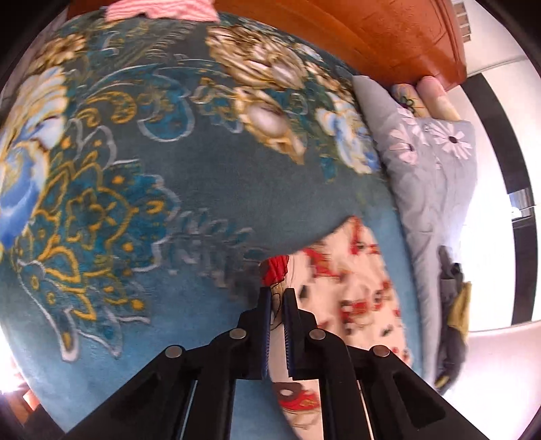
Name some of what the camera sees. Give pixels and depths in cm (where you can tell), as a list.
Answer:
- teal floral fleece blanket [142, 190]: 13.9 cm
- orange wooden headboard [365, 37]
- elastic waistband [276, 269]

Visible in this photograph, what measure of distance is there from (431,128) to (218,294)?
36.50 inches

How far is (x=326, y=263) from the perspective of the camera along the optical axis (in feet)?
0.764

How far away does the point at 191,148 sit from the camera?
0.564ft

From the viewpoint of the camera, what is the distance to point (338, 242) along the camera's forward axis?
25.4 cm

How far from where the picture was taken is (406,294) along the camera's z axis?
38.5 cm

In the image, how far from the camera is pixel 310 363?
67mm

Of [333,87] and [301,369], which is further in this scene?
[333,87]

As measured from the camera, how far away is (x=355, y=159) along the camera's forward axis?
348mm

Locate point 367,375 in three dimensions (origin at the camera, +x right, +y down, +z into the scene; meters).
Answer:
(0.035, 0.052, 0.061)

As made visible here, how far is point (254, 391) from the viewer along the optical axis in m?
0.157

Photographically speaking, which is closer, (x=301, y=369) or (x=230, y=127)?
(x=301, y=369)

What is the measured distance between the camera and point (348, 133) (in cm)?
35.9

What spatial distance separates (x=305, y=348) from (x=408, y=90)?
1.163 m

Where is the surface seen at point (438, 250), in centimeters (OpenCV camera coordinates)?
(49.4, 3.7, 48.2)

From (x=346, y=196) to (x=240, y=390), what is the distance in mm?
289

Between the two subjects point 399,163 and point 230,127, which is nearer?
point 230,127

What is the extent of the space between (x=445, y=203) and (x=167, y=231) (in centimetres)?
91.0
